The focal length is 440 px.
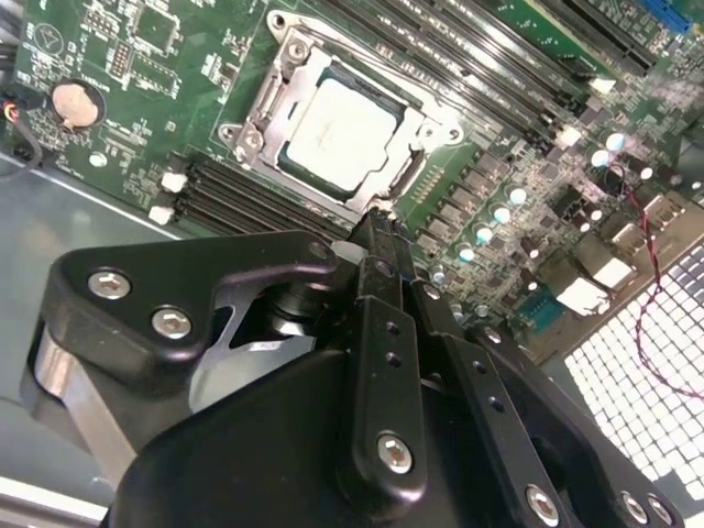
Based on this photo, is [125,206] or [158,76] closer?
[158,76]

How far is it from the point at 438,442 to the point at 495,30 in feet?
0.573

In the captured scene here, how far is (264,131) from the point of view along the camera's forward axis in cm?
20.5

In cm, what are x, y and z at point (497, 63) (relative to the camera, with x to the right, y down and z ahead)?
(6.5, -8.8, 19.1)

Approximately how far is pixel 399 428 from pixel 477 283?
0.202 metres

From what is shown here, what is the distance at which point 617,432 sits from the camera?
19.5 cm

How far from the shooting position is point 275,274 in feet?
0.316

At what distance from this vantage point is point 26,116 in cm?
20.9

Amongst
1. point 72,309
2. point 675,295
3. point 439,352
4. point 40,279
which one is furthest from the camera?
point 675,295

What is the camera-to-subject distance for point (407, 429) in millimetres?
67

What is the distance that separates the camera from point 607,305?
227 mm

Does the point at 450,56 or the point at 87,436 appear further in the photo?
the point at 450,56

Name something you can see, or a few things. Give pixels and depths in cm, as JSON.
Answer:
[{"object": "cpu", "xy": [338, 131], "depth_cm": 20.2}]

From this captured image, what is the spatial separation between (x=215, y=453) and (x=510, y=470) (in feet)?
0.147

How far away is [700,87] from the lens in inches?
7.77

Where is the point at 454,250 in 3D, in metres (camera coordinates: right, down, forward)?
(0.059, -0.007, 0.245)

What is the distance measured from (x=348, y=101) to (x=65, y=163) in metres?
0.148

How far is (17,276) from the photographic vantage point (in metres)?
0.170
